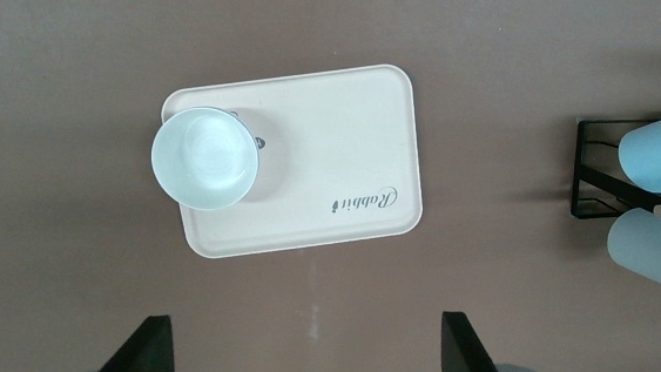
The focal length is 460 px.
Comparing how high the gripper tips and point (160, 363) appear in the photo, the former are higher.
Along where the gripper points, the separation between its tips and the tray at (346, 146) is 16 inches.
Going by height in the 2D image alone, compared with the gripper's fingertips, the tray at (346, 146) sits higher.
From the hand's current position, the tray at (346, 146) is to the right.
